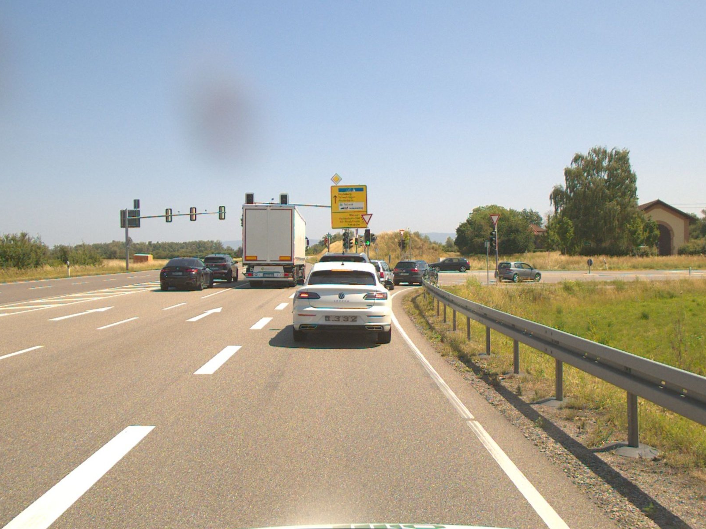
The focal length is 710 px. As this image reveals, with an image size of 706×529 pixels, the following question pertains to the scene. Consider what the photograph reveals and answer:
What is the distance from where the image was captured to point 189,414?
6937 mm

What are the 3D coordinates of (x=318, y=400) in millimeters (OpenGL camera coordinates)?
(-372, -1399, -7668)

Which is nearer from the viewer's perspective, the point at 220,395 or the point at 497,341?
the point at 220,395

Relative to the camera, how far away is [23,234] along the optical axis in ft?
166

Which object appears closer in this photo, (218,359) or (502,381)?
(502,381)

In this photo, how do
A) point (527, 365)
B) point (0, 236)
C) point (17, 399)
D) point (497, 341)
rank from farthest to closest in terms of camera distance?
point (0, 236) > point (497, 341) > point (527, 365) > point (17, 399)

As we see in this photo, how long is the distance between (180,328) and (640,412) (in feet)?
37.3

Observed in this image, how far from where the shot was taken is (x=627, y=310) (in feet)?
133

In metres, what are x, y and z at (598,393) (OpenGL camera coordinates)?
(2.78, -1.39, -8.07)

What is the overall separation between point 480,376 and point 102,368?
5210 millimetres

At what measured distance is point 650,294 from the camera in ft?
155

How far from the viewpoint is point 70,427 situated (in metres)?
6.37

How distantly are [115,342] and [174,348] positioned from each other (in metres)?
1.48

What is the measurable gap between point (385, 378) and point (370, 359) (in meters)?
1.84

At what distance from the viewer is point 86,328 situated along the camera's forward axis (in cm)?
1556

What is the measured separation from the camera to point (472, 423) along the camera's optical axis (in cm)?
666

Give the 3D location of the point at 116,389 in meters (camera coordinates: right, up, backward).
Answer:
(-2.74, -1.38, -8.23)

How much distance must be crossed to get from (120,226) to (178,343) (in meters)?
64.7

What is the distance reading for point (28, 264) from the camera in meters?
49.7

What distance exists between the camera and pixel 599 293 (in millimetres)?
46854

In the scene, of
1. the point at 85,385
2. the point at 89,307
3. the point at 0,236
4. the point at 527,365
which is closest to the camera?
the point at 85,385

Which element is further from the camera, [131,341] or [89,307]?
[89,307]

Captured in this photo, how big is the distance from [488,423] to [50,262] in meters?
55.5
